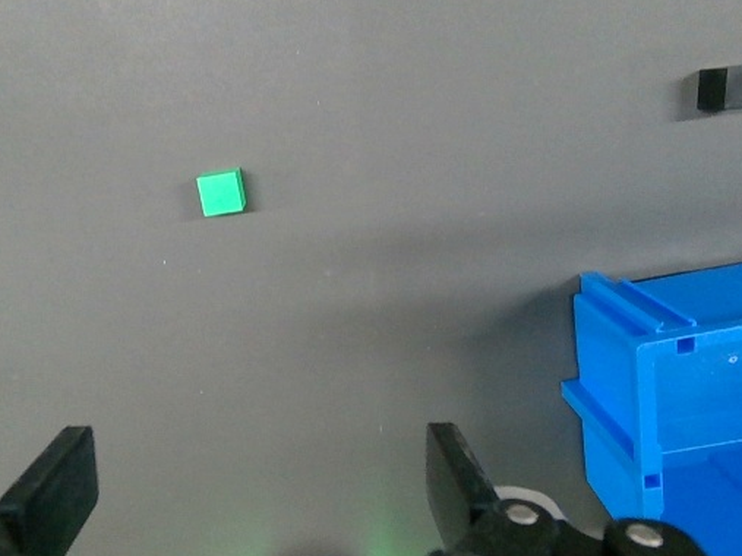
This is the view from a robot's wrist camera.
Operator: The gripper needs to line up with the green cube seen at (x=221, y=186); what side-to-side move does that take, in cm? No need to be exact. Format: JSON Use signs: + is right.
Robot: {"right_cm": -6}
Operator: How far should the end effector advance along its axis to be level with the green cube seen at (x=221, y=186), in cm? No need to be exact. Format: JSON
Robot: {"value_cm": 36}
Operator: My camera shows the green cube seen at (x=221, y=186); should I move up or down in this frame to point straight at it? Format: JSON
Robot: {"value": "up"}
